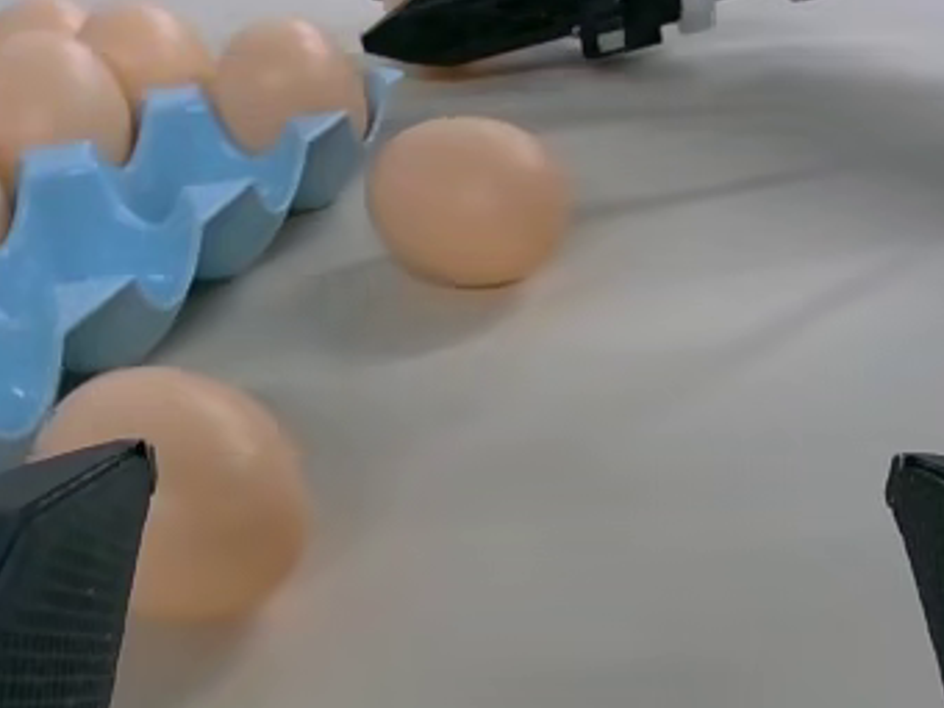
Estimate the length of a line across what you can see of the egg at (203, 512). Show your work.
Physical size ≈ 4.7 cm
Endpoints: (119, 372), (261, 607)
Size in the image = √((261 − 119)² + (607 − 372)²) = 275 px
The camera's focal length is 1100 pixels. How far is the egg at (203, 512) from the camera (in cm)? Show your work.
Depth = focal length × physical size ÷ size in the image = 1100 × 4.7 ÷ 275 = 18.8 cm
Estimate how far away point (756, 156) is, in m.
0.33
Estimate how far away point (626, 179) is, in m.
0.32
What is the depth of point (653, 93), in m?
0.37
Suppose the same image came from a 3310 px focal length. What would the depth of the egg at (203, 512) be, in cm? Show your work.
Depth = focal length × physical size ÷ size in the image = 3310 × 4.7 ÷ 275 = 56.6 cm
